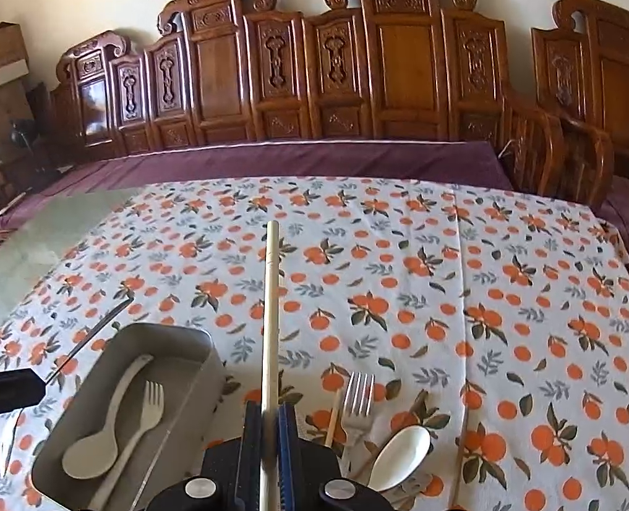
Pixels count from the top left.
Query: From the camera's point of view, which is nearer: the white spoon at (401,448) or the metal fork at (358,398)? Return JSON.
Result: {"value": "white spoon"}
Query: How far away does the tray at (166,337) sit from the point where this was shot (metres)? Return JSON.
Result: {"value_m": 0.374}
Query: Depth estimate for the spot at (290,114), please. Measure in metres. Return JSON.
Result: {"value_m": 1.355}
